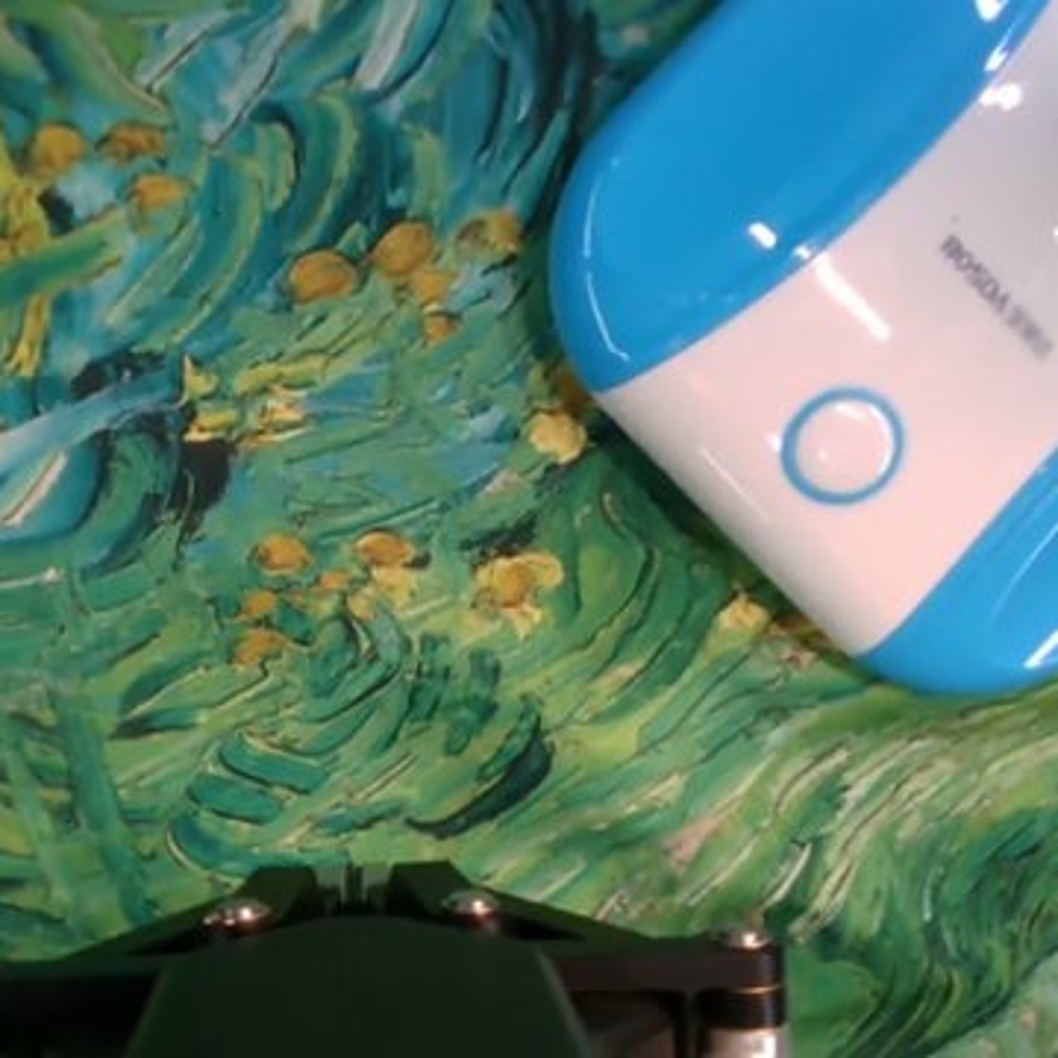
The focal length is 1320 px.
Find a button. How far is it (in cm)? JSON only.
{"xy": [844, 427], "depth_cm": 30.3}
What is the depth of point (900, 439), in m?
0.30
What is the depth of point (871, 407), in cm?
30.3
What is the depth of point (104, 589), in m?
0.32
